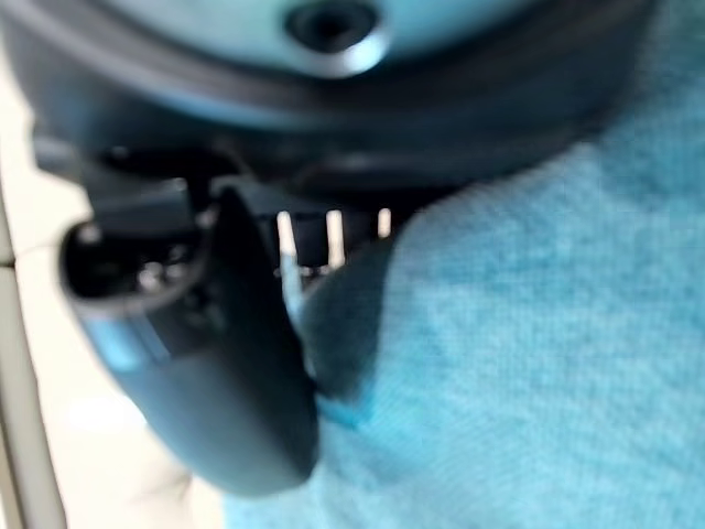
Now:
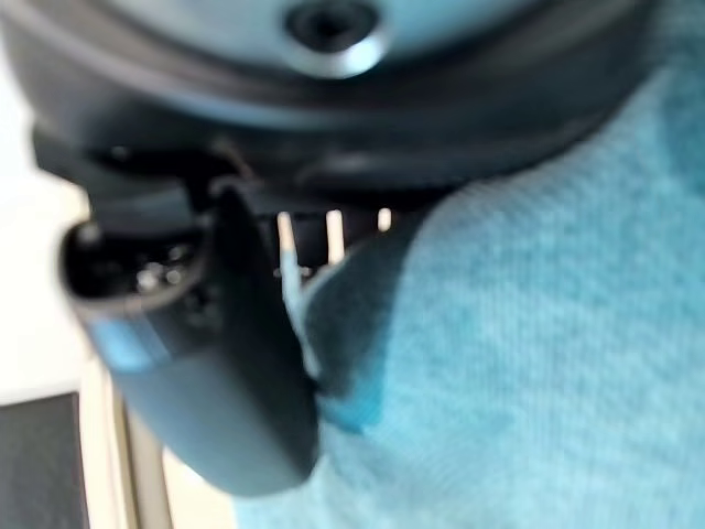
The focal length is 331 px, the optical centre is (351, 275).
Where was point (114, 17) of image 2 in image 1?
on the gripper
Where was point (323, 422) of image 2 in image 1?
moved
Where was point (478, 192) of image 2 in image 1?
moved
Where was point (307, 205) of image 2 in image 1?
on the gripper
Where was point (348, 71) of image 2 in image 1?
moved
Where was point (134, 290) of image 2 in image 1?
on the gripper
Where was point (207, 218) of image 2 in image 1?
on the gripper
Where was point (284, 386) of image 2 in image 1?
on the gripper
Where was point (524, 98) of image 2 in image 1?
on the gripper
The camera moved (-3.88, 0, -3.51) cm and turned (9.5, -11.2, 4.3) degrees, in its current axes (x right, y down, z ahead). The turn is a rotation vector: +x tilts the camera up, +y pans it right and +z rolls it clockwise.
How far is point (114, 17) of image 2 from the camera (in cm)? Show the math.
Match in image 1: it moves with the camera, so can't triangulate
Depth ≈ 4.0 cm
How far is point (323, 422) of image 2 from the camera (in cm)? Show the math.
Match in image 1: it moved, so can't triangulate
Depth ≈ 9.4 cm
